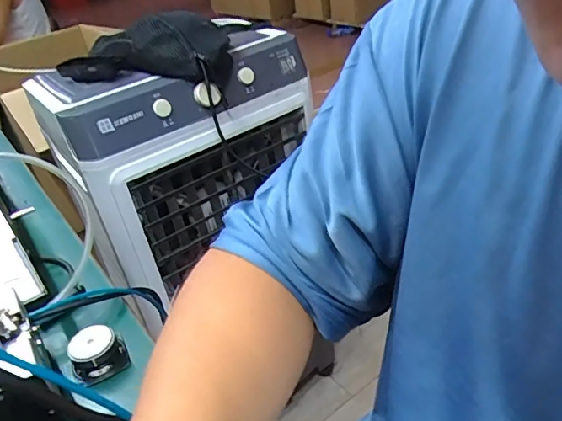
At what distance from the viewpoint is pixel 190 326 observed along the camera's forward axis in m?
0.30

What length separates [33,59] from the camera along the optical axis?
1283 millimetres

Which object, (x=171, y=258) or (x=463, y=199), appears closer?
(x=463, y=199)

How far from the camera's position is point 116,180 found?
69.7 centimetres

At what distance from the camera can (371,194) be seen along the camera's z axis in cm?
29.4

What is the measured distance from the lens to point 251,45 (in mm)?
821

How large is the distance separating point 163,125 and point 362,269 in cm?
49.5

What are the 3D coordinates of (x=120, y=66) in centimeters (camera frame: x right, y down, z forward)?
(-24.1, -21.5, 74.1)

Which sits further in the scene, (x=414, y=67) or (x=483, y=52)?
(x=414, y=67)

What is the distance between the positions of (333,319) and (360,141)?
135 millimetres

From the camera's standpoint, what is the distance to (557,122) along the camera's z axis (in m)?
0.21

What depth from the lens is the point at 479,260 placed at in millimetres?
249

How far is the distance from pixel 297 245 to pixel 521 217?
0.14 metres

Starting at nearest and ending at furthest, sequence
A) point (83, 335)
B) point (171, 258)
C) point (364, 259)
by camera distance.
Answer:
point (364, 259) < point (83, 335) < point (171, 258)

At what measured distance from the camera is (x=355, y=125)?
0.968ft

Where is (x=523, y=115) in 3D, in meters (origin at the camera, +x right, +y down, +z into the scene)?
(0.110, -0.043, 0.226)

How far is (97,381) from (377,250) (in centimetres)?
30.7

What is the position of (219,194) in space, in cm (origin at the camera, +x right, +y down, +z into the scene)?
(-10.1, -2.7, 81.2)

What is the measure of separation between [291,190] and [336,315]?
0.10 meters

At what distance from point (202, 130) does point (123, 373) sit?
395 mm

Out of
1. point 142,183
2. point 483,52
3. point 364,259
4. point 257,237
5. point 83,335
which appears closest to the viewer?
point 483,52

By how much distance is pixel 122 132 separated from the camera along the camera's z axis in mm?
690

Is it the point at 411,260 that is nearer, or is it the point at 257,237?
the point at 411,260
